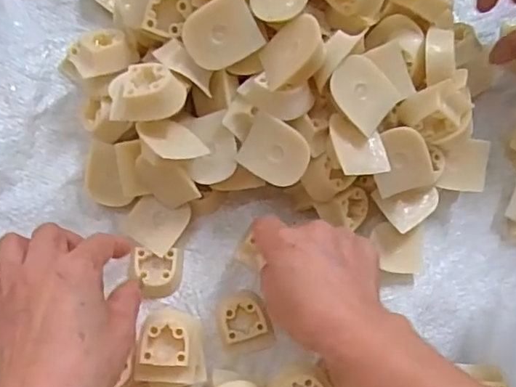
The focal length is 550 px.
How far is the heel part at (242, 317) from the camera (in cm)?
40.7
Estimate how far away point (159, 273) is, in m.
0.397
